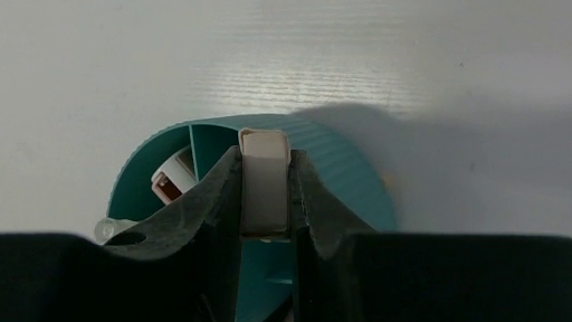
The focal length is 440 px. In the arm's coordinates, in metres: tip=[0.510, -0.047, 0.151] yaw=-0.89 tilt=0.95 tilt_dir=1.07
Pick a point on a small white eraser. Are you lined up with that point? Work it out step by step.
Small white eraser: pixel (264, 172)
Spot straight below the gripper: (376, 131)
Offset right in the image ≈ 0.010 m, after correcting for the viewing angle (in raw pixels, the point is left of the landing spot)
Offset up in the image ≈ 0.000 m
Image right, in the arm's axes = (cos(yaw), sin(yaw)) = (cos(-0.89), sin(-0.89)) = (0.629, -0.777)
Image up, in the arm's axes = (-sin(yaw), cos(yaw)) = (0.777, 0.629)
Move = offset right × image right + offset up × image up = 0.010 × (0.629, -0.777) + 0.000 × (0.777, 0.629) = (0.006, -0.008) m
Target = tip + move = (0.510, -0.047) + (0.006, -0.008) = (0.516, -0.055) m
Length of the move = √(0.006² + (-0.008)²) = 0.010 m
Lined up (within 0.02 m)? 0.010 < 0.02, so yes
